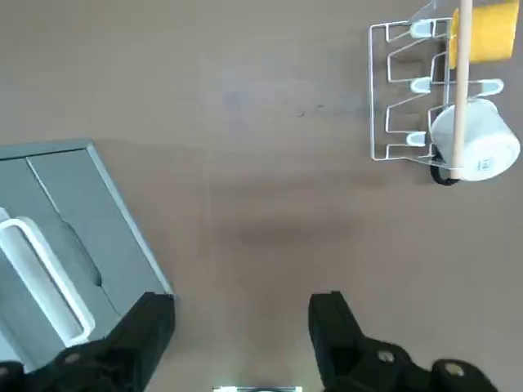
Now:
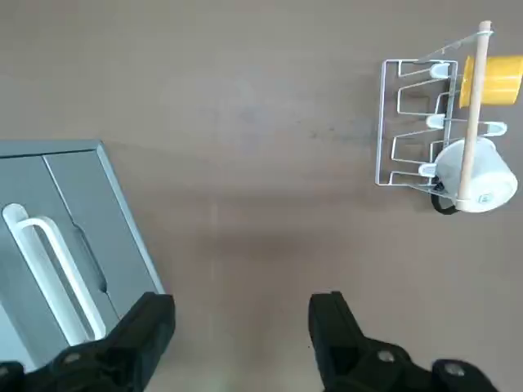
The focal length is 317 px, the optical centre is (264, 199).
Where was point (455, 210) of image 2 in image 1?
[454, 180]
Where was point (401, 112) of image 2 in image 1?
[393, 80]
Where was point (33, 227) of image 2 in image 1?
[15, 227]
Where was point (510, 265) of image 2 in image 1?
out of view
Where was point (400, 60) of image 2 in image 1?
[386, 24]
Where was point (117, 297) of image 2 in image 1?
[114, 290]
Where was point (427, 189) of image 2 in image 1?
[427, 161]
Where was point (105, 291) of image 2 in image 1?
[99, 285]
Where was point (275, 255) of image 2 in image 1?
[274, 239]
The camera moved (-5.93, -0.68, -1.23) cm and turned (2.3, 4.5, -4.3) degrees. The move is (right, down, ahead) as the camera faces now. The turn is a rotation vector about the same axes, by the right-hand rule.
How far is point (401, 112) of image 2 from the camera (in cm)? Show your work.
Match in image 1: (393, 80)
Lens distortion: small
With the camera's turn undone = (393, 80) rotated by (-2.3, -4.5, 4.3) degrees = (371, 106)
Disparity in x = 371 - 401 = -30 px
Pixels from centre = 371 - 264 = 107 px
Depth = (focal length * move right - pixels from centre * move ahead) / disparity = (317 * (-5.93) - 107 * (-1.23)) / (-30) = (-1879.81 - (-131.61)) / (-30) = -1748.2 / (-30) = 58.3 cm
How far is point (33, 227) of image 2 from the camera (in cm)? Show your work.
Match in image 1: (15, 227)
Lens distortion: small
With the camera's turn undone = (15, 227) rotated by (-2.3, -4.5, 4.3) degrees = (-31, 221)
Disparity in x = -31 - 33 = -64 px
Pixels from centre = -31 - 264 = -295 px
Depth = (focal length * move right - pixels from centre * move ahead) / disparity = (317 * (-5.93) - (-295) * (-1.23)) / (-64) = (-1879.81 - 362.85) / (-64) = -2242.66 / (-64) = 35.0 cm
